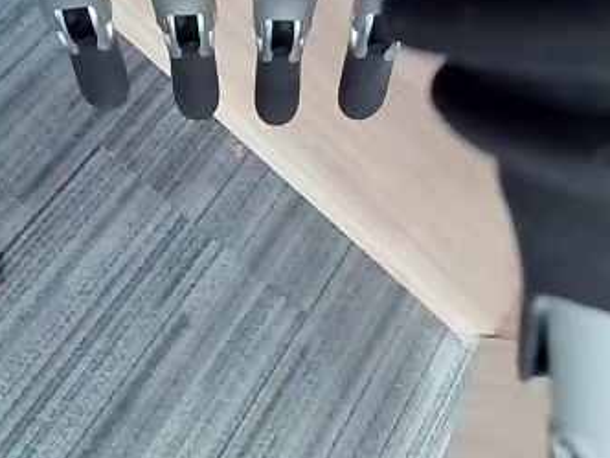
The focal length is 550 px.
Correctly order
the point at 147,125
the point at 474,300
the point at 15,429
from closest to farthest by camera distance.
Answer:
the point at 15,429
the point at 147,125
the point at 474,300

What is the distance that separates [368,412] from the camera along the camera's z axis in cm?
70.1

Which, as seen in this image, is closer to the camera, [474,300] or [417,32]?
[417,32]

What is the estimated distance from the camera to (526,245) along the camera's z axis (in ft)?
0.186

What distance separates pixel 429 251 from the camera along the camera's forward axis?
2.289ft

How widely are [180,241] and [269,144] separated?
0.498ft

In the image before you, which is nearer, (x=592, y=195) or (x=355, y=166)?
(x=592, y=195)

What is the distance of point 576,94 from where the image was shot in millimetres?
46

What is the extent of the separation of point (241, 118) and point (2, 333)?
0.336 m

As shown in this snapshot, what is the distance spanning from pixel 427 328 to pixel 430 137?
0.825ft

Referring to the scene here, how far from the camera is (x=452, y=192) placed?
2.371ft

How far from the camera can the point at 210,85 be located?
157 mm

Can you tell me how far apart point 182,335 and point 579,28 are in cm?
59.9

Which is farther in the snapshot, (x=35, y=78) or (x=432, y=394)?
(x=432, y=394)

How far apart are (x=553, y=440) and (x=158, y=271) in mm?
566

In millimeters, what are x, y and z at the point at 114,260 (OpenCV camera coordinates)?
(-203, 33, 581)

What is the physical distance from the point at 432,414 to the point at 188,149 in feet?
1.509

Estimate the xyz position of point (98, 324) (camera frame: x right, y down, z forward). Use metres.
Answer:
(-0.215, 0.099, 0.567)

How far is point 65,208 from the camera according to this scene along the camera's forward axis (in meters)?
0.564

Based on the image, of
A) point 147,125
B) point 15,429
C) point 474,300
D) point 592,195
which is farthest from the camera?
point 474,300

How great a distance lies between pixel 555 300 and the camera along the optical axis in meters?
0.056

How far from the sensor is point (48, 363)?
0.542m

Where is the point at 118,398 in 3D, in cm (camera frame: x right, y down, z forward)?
(-19.3, 17.4, 56.8)
